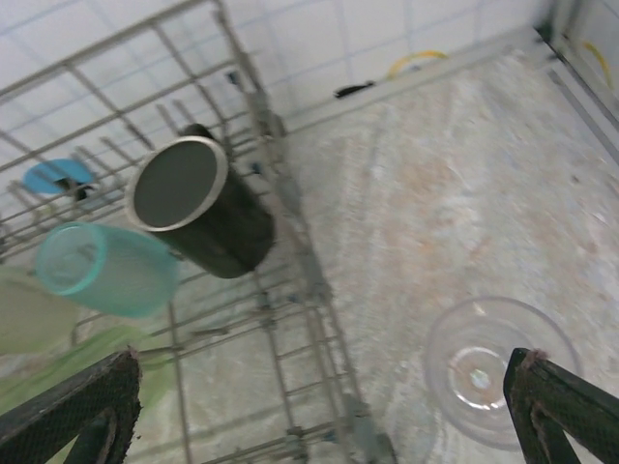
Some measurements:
<question>Check the length of the teal tumbler.</question>
<answer>112 mm.</answer>
<question>Give me the range from the camera to the teal tumbler.</question>
<answer>283 mm.</answer>
<question>To grasp the teal tumbler, what opening width is needed?</question>
<answer>63 mm.</answer>
